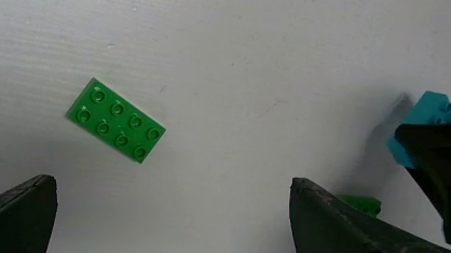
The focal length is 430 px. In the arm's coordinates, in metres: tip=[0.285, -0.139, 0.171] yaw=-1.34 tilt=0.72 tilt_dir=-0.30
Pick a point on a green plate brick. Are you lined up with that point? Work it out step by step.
Green plate brick: at (101, 112)
Spot straight below the gripper: (88, 105)
Offset right in the picture ≈ 0.009 m
Offset up in the picture ≈ -0.006 m
Picture right, in the arm's axes = (cos(yaw), sin(yaw)) = (cos(-1.34), sin(-1.34)) = (0.229, -0.973)
Picture up, in the arm's axes = (-sin(yaw), cos(yaw)) = (0.973, 0.229)
Move = offset right × picture right + offset up × picture up = 0.009 × (0.229, -0.973) + (-0.006) × (0.973, 0.229) = (-0.004, -0.010) m
Goal = tip + move = (0.285, -0.139) + (-0.004, -0.010) = (0.281, -0.149) m
Distance to move = √((-0.004)² + (-0.010)²) = 0.011 m
Lined up (within 0.02 m)? 0.011 < 0.02, so yes
